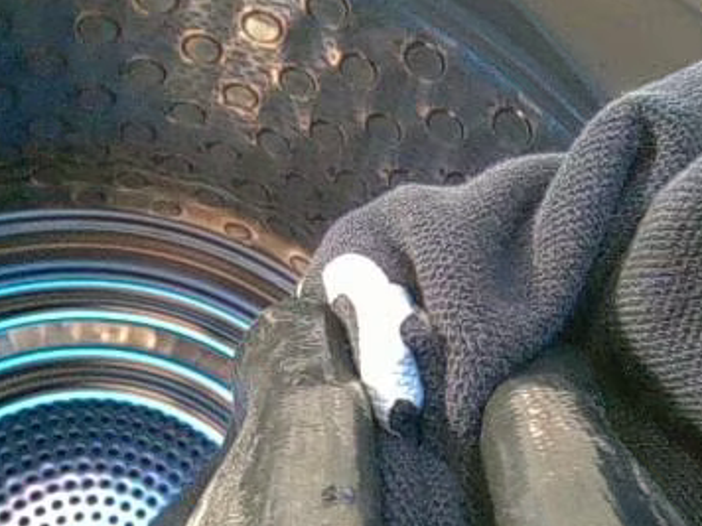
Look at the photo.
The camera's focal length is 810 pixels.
A string stretched from the spot at pixel (405, 158) to the spot at pixel (198, 412) would measure 30 centimetres.
The spot at pixel (385, 95) has a depth from the camera of 40 centimetres.
The range from the camera to the spot at pixel (107, 328) is 61 centimetres.
